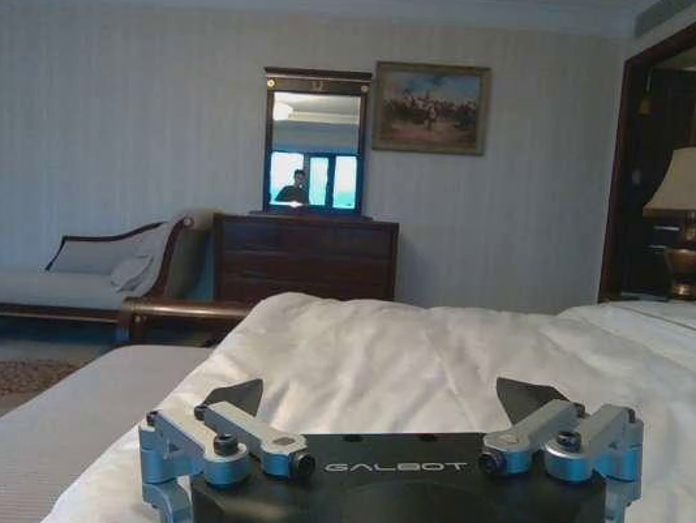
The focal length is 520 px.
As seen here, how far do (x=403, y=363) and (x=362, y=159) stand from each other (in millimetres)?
2764

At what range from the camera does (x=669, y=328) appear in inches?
52.20

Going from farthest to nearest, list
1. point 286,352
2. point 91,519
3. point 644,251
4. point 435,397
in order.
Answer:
point 644,251 > point 286,352 > point 435,397 > point 91,519

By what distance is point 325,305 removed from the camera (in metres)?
1.604

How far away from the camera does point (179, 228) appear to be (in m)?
2.969

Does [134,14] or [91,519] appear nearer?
[91,519]

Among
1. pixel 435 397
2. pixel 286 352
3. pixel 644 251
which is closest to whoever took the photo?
pixel 435 397

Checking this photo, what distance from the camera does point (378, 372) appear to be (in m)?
0.976

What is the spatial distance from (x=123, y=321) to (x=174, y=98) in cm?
233.2

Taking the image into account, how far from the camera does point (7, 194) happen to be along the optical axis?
364.7 cm

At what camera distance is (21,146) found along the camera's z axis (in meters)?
3.621

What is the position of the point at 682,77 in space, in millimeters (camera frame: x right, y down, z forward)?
(2187, -1203, 3341)

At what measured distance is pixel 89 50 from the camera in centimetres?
356.9

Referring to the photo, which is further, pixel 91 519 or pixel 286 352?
pixel 286 352

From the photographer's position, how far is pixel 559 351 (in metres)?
1.230

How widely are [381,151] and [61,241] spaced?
92.10 inches

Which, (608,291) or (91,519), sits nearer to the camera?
(91,519)

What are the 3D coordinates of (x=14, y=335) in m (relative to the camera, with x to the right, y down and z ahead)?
(-2.117, 0.473, 3.258)

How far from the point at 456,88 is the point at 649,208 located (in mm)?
1649

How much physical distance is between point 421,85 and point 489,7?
71.3 centimetres

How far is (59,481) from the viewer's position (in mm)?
861

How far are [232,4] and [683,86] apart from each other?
3050mm

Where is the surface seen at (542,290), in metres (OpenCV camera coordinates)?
(1.435, 0.212, 3.766)
